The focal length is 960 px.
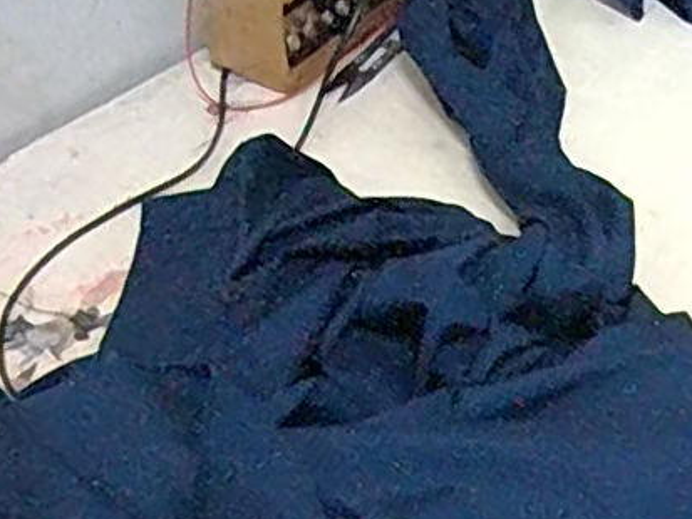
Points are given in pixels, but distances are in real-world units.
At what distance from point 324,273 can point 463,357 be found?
9.3 cm

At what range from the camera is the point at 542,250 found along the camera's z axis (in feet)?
1.434

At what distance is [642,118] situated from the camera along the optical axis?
617mm

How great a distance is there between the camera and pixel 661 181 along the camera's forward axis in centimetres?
57.2

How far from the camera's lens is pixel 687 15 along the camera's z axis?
69.4 centimetres

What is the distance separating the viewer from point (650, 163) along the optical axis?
1.917ft

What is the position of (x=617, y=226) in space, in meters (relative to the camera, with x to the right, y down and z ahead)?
(0.135, -0.016, 0.469)

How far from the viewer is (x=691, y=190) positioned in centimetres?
56.9

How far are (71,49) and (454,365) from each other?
1.221 ft

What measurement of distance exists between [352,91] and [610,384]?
0.317 meters

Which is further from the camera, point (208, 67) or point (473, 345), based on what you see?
point (208, 67)

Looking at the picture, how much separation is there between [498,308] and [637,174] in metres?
0.204

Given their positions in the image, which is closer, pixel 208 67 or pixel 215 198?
pixel 215 198

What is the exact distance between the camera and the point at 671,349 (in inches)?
17.22

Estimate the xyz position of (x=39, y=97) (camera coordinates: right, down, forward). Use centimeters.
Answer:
(-20.0, -10.6, 63.7)

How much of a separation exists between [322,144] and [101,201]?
0.457ft

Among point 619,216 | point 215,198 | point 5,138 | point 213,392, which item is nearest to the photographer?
point 213,392

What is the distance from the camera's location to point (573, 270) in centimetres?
43.7

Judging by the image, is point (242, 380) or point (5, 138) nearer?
point (242, 380)

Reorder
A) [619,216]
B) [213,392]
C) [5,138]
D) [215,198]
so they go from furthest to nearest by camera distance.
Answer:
[5,138] > [215,198] > [619,216] > [213,392]

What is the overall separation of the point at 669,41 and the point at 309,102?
10.52 inches

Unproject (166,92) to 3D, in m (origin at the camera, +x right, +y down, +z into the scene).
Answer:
(-0.122, -0.114, 0.659)

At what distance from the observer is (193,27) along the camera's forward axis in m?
0.652
